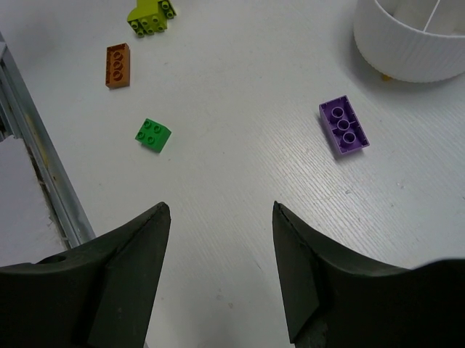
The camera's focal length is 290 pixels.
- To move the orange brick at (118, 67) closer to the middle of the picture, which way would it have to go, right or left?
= right
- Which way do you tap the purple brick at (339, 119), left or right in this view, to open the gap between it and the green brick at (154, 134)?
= right
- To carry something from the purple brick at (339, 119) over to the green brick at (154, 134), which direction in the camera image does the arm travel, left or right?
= left
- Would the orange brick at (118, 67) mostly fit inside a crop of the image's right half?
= no
